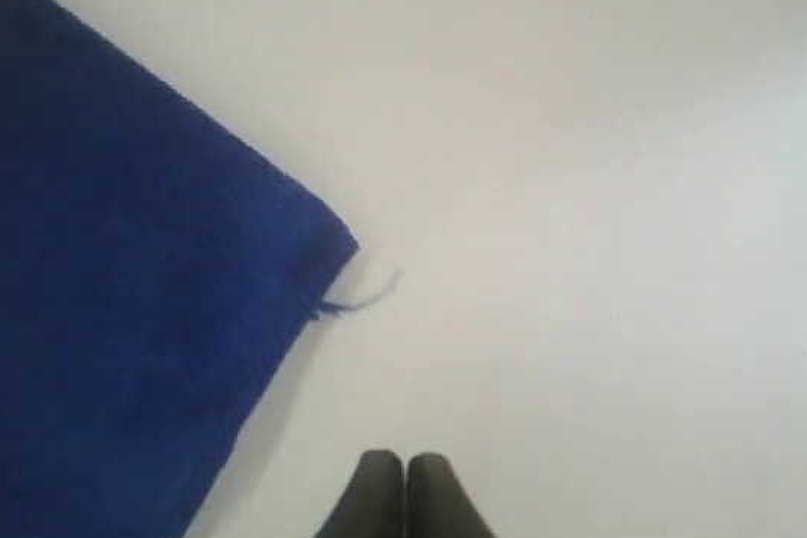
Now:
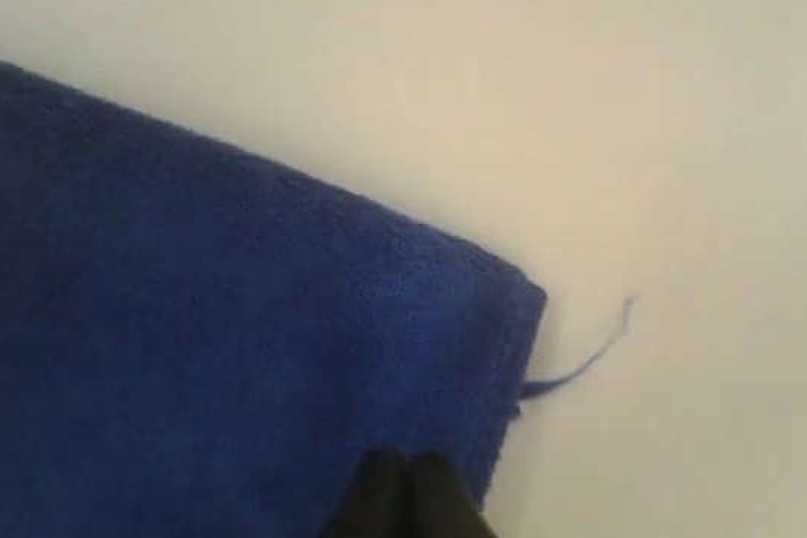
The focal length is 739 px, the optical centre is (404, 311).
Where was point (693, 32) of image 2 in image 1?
[462, 88]
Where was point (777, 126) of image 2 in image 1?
[503, 150]
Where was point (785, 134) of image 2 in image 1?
[507, 155]
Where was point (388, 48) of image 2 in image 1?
[292, 46]
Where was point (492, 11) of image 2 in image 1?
[355, 44]
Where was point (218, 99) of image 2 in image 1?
[183, 44]
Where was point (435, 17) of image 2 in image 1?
[322, 38]
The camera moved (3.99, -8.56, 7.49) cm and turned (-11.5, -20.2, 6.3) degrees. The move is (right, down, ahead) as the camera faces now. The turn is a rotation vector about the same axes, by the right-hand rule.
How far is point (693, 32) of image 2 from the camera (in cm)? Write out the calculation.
Match in image 1: (462, 88)
Lens distortion: small
Corrected for the turn = (462, 88) rotated by (11.5, 20.2, -6.3) degrees = (723, -142)
Disparity in y = -142 - 32 = -174 px
Pixels from centre = -142 - 311 = -453 px
Depth = (focal length × move down - pixels from centre × move ahead) / disparity = (739 × (-8.56) - (-453) × 7.49) / (-174) = (-6325.84 - (-3392.97)) / (-174) = -2932.87 / (-174) = 16.9 cm
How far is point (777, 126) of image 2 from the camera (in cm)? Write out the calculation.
Match in image 1: (503, 150)
Lens distortion: small
Corrected for the turn = (503, 150) rotated by (11.5, 20.2, -6.3) degrees = (781, -75)
Disparity in y = -75 - 126 = -201 px
Pixels from centre = -75 - 311 = -386 px
Depth = (focal length × move down - pixels from centre × move ahead) / disparity = (739 × (-8.56) - (-386) × 7.49) / (-201) = (-6325.84 - (-2891.14)) / (-201) = -3434.7 / (-201) = 17.1 cm
